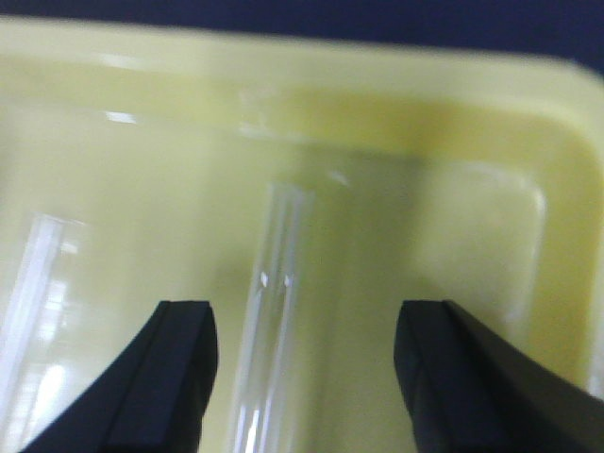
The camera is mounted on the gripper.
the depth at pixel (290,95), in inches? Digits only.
6.4
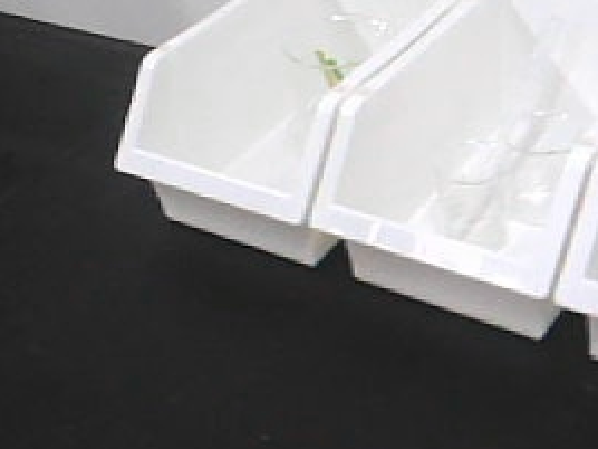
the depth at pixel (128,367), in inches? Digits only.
25.9
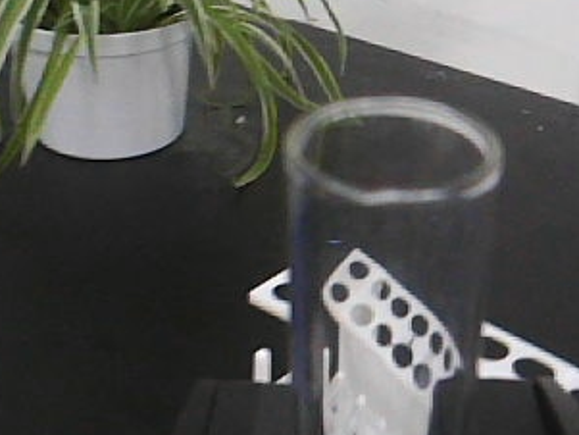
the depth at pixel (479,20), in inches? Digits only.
42.5
